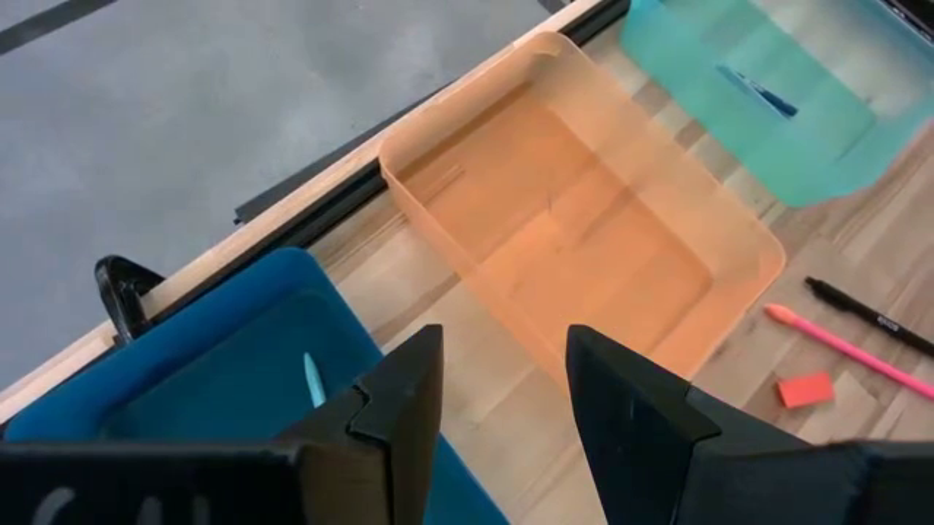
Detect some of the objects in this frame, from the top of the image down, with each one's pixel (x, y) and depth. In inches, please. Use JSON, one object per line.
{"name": "teal plastic bin", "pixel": [816, 99], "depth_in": 18.6}
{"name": "orange plastic bin", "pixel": [555, 197], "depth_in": 15.9}
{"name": "black marker", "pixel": [820, 289], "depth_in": 16.0}
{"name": "pink pencil", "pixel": [782, 314], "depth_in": 15.4}
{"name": "blue plastic bin", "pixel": [228, 366], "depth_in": 13.1}
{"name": "red eraser", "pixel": [799, 391], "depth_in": 14.8}

